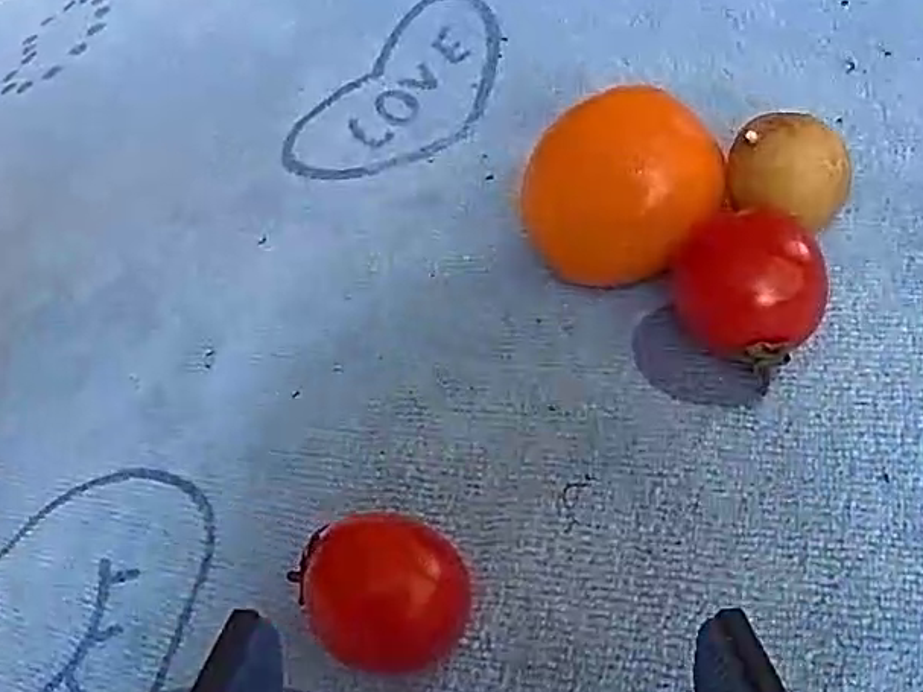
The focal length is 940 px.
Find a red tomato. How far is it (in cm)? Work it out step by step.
Position in the image: (383, 584)
Edge pixels: (300, 593), (470, 593)
Apparent size = 470 - 300 = 170 px
Physical size ≈ 2.7 cm
Depth = focal length × physical size / apparent size = 940 × 2.7 / 170 = 14.9 cm
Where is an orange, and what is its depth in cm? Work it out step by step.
Position in the image: (621, 180)
Edge pixels: (549, 263), (688, 108)
Apparent size = √((688 - 549)² + (263 - 108)²) = 208 px
Physical size ≈ 4.0 cm
Depth = focal length × physical size / apparent size = 940 × 4.0 / 208 = 18.1 cm
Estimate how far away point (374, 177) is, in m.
0.232
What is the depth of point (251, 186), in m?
0.246
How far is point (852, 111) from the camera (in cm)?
19.6
